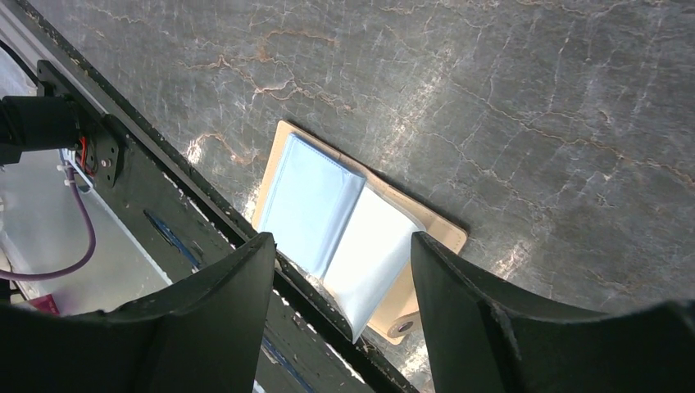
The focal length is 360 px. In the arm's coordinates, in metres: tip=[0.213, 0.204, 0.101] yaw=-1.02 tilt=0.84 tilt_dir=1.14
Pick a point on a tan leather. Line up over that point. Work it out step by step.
Tan leather: pixel (397, 313)
Where the gripper would land: (421, 197)
Offset right in the picture: about -0.013 m
Offset up in the picture: about -0.087 m
Picture right, in the arm's axes = (cos(yaw), sin(yaw)) = (cos(-1.02), sin(-1.02)) = (0.523, -0.852)
Picture up, in the arm's axes = (-sin(yaw), cos(yaw)) = (0.852, 0.523)
Move = offset right * picture right + offset up * picture up = -0.013 * (0.523, -0.852) + (-0.087) * (0.852, 0.523) = (-0.081, -0.034) m
Goal = tip + move = (0.213, 0.204) + (-0.081, -0.034) = (0.132, 0.170) m
Length of the move = sqrt((-0.081)^2 + (-0.034)^2) = 0.088 m
Already lined up (within 0.02 m)? 0.088 >= 0.02, so no
